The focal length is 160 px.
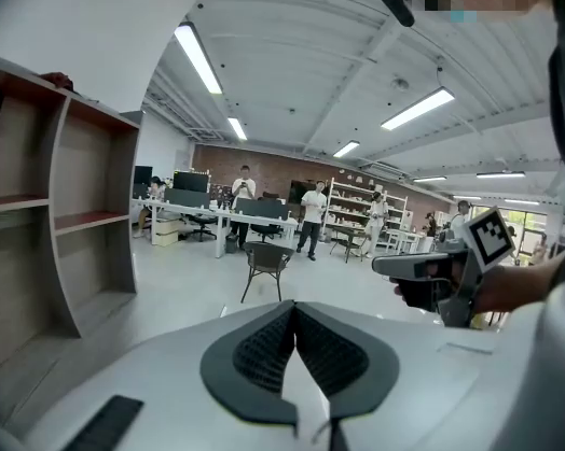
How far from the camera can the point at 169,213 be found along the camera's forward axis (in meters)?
2.755

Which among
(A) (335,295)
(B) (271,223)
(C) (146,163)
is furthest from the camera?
(C) (146,163)

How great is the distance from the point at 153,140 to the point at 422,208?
802.9 centimetres

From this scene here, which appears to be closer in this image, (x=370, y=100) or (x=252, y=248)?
(x=252, y=248)

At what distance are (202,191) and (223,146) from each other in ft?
10.611

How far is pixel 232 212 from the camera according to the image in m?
2.446

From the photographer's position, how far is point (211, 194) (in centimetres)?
250.7

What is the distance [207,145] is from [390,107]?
521.9cm

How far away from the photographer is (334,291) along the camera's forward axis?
6.856ft

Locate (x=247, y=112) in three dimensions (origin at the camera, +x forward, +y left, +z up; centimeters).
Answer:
(320.0, 80.8, 254.0)

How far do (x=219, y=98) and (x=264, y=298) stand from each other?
11.439 feet

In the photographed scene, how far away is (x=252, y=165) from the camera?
4.929 m

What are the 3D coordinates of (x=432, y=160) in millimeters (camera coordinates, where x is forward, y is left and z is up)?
(3119, -3889, 1684)

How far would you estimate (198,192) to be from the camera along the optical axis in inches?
93.39

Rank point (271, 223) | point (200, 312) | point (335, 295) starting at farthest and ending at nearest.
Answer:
point (271, 223), point (335, 295), point (200, 312)

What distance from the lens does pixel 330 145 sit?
14.052ft

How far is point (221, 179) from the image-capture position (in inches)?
199.45

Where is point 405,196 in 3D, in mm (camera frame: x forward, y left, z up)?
(4388, -3927, 926)

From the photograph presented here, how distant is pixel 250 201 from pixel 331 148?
129.10 inches

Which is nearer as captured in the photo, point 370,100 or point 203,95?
point 370,100

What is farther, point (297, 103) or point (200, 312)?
point (297, 103)

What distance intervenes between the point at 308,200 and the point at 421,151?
9.952 feet

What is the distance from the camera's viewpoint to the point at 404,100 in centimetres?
168.1
